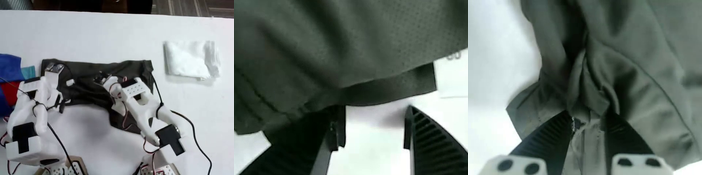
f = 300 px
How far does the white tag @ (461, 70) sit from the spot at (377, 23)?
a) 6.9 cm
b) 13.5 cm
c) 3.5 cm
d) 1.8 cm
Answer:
c
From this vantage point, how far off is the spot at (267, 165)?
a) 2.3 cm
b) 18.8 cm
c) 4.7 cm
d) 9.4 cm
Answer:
d
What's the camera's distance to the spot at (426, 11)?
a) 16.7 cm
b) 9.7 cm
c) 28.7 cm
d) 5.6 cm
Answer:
b
